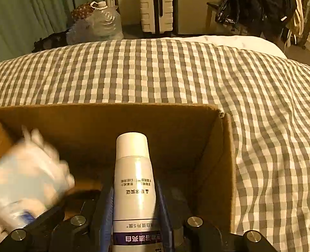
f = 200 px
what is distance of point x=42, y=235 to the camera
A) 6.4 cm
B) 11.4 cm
A
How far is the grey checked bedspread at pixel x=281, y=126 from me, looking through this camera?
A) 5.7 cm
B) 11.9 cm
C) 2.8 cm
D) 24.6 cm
D
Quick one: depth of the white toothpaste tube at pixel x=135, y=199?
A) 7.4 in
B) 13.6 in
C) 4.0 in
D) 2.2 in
C
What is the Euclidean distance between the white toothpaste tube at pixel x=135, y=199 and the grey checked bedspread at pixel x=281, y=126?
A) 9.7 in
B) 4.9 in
A
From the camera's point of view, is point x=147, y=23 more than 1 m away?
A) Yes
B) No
A
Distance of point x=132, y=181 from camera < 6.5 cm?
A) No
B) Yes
A
